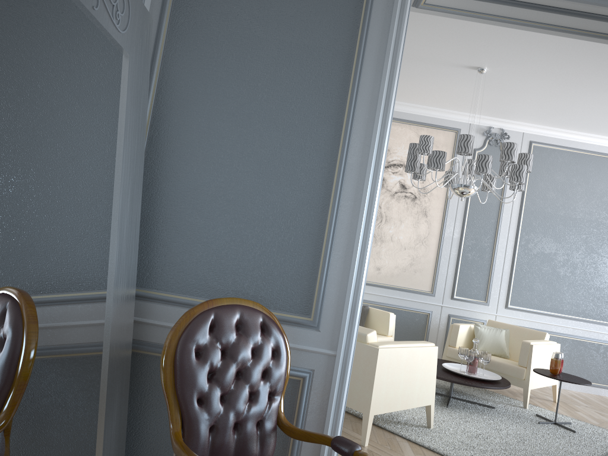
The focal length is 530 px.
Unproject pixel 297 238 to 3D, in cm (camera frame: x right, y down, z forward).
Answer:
(-3, 8, 204)

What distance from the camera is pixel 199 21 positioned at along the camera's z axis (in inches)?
81.7

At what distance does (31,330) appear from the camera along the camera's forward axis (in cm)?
122

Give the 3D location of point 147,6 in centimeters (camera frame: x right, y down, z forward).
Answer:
(-60, -82, 203)

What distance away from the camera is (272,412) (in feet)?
5.91

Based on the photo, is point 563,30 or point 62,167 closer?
point 62,167

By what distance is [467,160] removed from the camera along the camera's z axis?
4.73m

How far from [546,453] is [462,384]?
74 cm

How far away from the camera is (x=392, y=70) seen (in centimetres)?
208

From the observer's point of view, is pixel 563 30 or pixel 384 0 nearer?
pixel 384 0

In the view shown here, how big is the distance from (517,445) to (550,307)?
265 centimetres

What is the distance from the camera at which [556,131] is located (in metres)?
5.71

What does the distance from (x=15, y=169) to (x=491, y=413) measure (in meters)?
3.94

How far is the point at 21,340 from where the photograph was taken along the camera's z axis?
1180 millimetres

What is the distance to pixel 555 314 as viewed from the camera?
564 cm

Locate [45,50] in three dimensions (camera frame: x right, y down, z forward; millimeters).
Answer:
(-600, -390, 1221)

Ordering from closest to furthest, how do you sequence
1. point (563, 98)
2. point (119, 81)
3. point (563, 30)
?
point (119, 81)
point (563, 30)
point (563, 98)

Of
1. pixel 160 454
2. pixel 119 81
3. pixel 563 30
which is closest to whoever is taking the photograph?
pixel 119 81

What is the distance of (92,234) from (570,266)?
214 inches

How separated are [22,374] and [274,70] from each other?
1382 millimetres

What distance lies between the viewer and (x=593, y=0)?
2097 millimetres

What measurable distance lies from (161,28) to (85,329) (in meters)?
1.19
